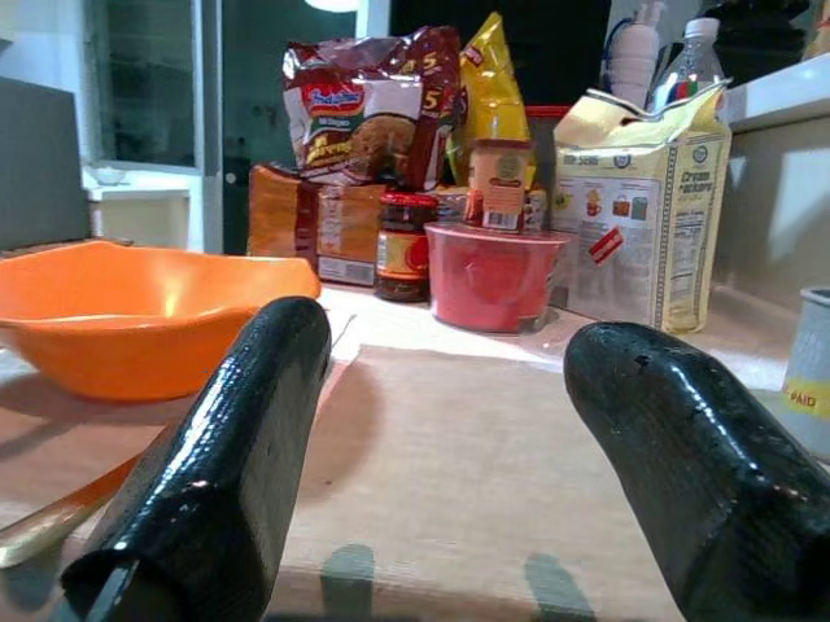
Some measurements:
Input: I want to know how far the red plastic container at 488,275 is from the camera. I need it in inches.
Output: approx. 17.4in
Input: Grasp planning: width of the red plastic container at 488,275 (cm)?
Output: approx. 10.4cm
